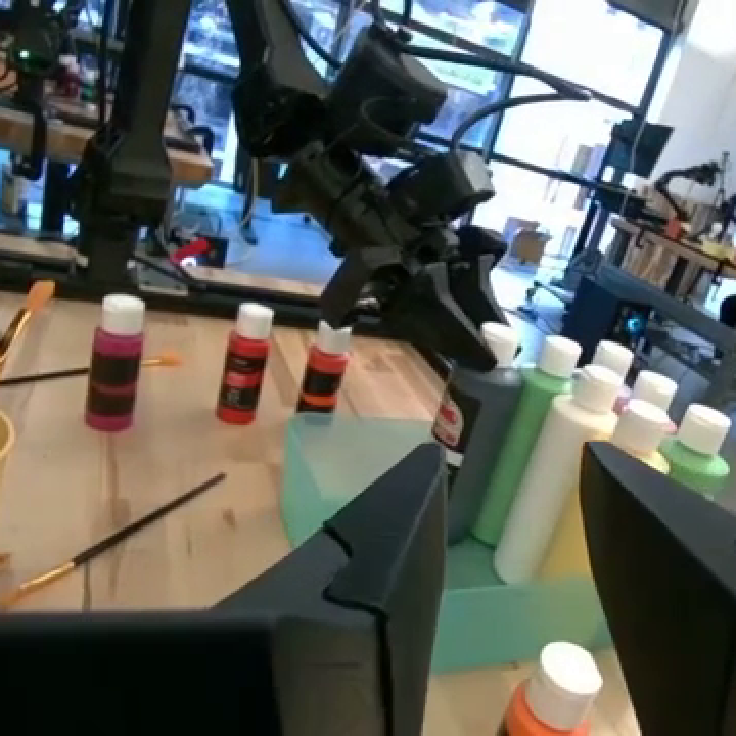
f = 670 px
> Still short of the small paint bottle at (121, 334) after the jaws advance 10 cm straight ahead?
Yes.
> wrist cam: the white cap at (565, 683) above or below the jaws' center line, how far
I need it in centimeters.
In the tool frame, the up-or-down offset from the tool line to the white cap at (565, 683) is 15.4 cm down.
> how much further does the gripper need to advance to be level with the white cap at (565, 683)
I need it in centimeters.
To be level with the white cap at (565, 683), the gripper must still advance 10.3 cm.
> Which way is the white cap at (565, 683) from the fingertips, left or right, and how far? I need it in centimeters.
Centering the tool tip on the white cap at (565, 683) calls for a sideways translation of 2.9 cm right.
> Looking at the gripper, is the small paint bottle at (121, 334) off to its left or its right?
With the gripper as reference, the small paint bottle at (121, 334) sits to the left.
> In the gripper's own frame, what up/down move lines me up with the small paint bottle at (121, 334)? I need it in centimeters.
In the end effector's frame, the vertical correction needed to align with the small paint bottle at (121, 334) is 9.2 cm down.
